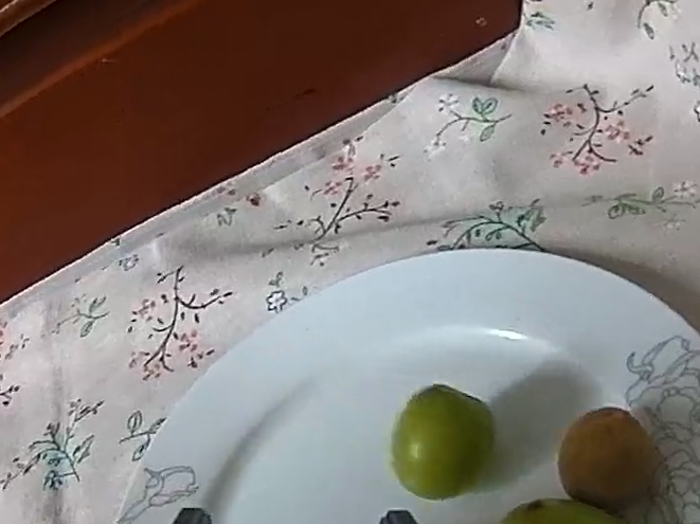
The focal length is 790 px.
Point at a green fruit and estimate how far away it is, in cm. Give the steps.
Pixel: (442, 436)
Opposite edges: (418, 496), (463, 393)
Span in pixels = √((463 − 418)² + (496 − 393)²) = 112 px
Actual span ≈ 3.2 cm
Depth = focal length × actual span / span in pixels = 790 × 3.2 / 112 = 22.6 cm
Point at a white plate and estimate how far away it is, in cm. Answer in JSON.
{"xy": [276, 441], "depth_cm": 27.2}
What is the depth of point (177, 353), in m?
0.336
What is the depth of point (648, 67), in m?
0.294
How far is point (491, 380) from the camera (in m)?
0.249
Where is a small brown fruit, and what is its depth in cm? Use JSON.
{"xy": [606, 461], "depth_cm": 18.8}
